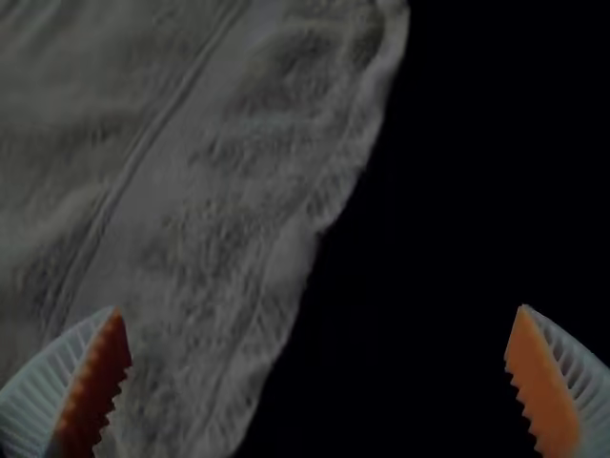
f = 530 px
The nearer to the camera, of the spot at pixel (132, 104) and the spot at pixel (165, 442), is the spot at pixel (165, 442).
The front-to-back separation from the spot at pixel (148, 390) back to the spot at pixel (120, 182) is 0.030 m.
The depth of the spot at pixel (193, 204) is 0.186 m.
Seen from the camera, the spot at pixel (54, 335) lies at a depth of 0.175 m.
The distance between the lens and the spot at pixel (372, 20) is 0.207 m.
The estimated distance from the spot at pixel (120, 182) to the spot at pixel (132, 104) is 0.039 m.
